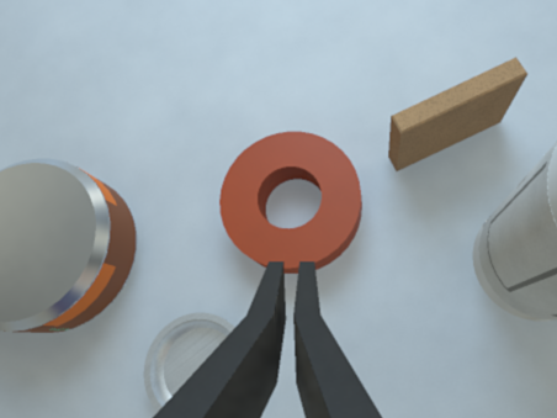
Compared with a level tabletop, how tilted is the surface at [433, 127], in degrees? 90
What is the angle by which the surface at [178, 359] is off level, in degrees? 0
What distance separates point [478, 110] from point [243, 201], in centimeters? 12.0
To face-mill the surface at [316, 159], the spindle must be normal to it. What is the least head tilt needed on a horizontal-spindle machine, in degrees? 90
